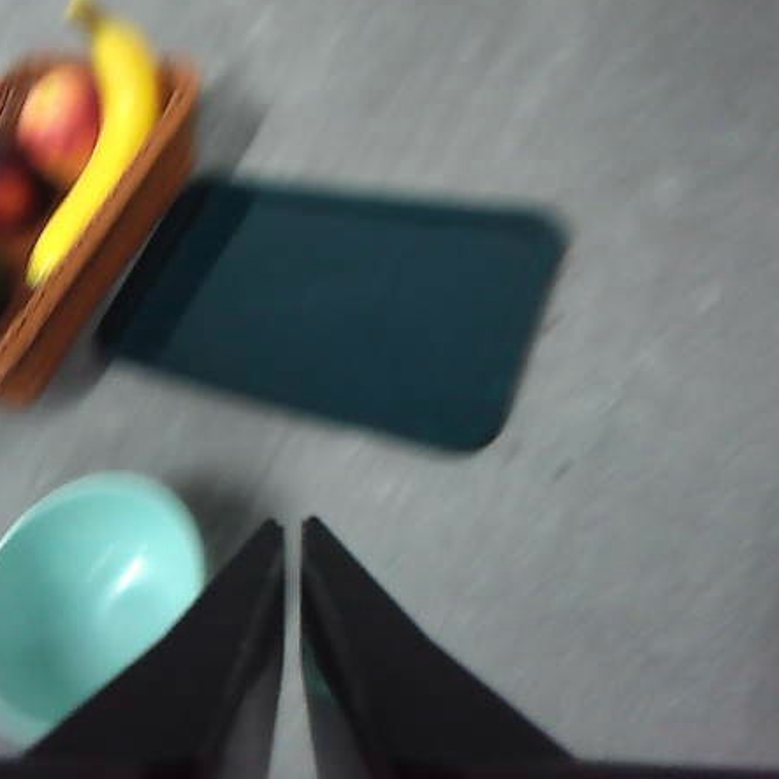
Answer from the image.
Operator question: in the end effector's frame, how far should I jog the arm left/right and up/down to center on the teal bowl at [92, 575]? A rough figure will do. The gripper should go 10 cm left and 19 cm down.
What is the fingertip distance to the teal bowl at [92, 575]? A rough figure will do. 32 cm in a straight line.
